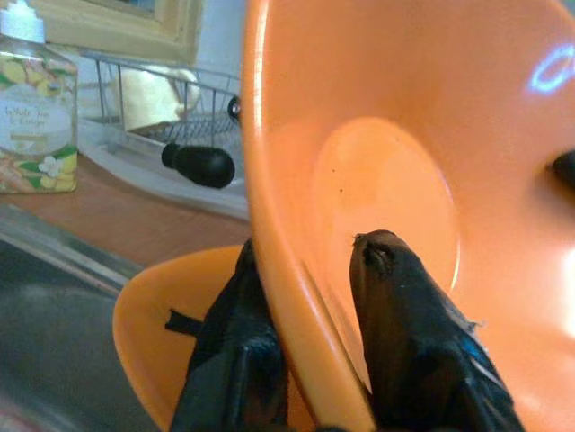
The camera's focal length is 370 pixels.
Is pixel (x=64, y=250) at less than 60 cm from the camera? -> yes
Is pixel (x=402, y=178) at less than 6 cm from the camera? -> no
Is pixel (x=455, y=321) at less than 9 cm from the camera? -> yes
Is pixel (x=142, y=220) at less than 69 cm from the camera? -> yes
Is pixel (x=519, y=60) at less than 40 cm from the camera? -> yes
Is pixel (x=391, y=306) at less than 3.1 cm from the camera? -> no
